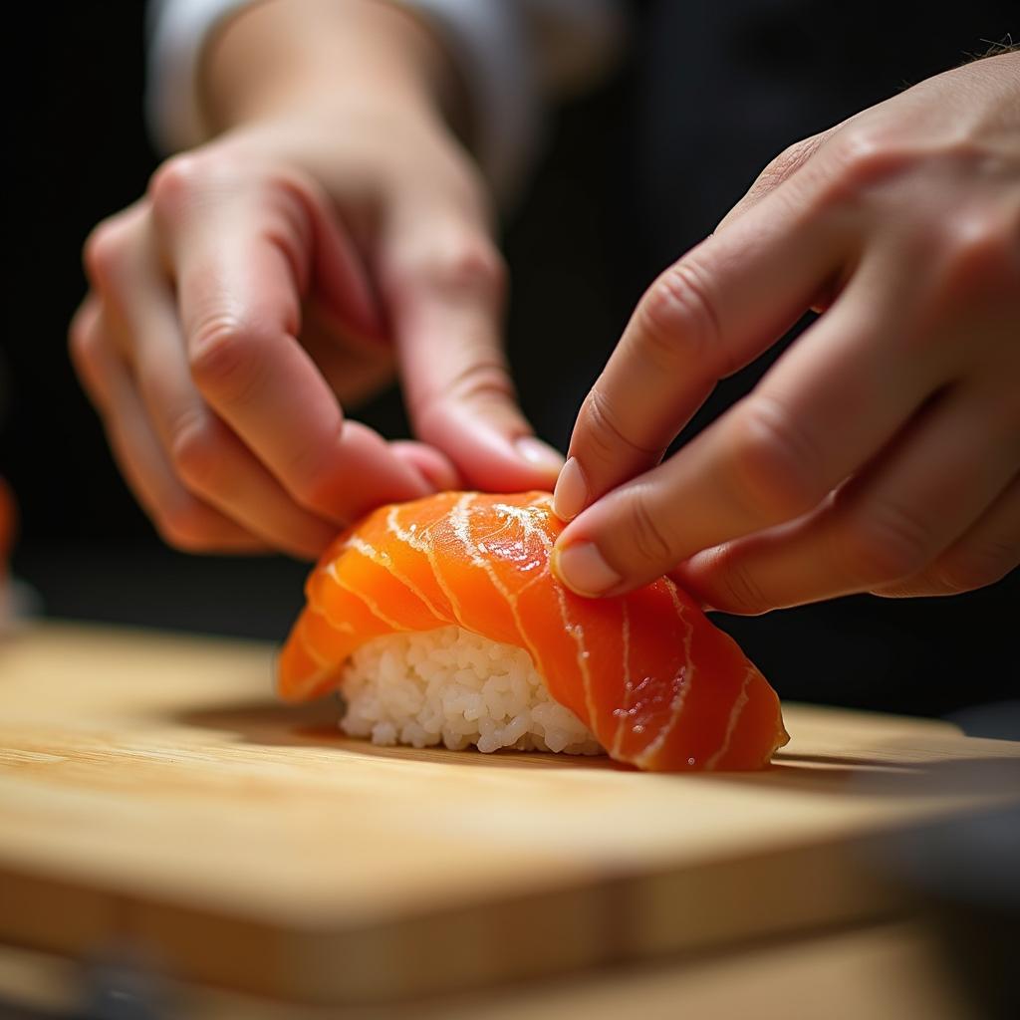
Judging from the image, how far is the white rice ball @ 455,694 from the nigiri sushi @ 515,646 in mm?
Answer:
13 mm
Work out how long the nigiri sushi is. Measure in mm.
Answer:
78 mm
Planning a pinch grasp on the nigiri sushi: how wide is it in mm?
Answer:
41 mm
